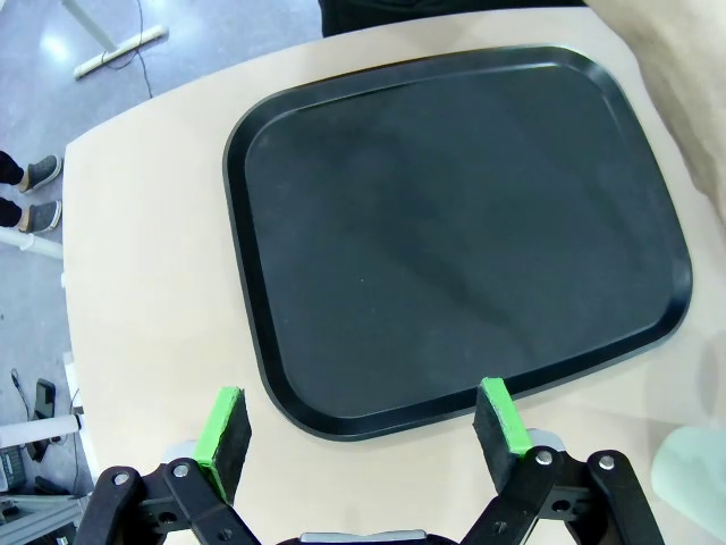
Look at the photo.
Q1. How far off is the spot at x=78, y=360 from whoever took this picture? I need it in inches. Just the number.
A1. 11.7

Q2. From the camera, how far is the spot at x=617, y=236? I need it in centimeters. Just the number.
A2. 27.8

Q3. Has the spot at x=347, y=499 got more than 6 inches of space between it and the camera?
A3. yes

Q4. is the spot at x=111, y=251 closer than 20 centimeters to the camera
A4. no

